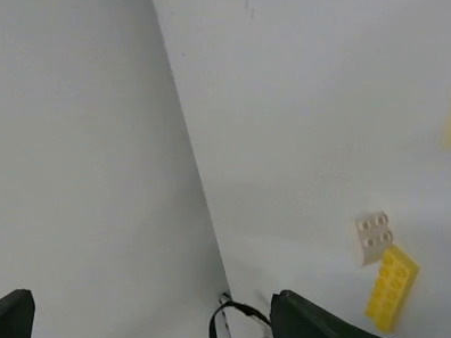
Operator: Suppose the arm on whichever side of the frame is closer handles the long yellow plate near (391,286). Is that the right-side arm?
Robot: Yes
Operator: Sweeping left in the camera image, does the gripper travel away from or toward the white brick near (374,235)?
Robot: Away from
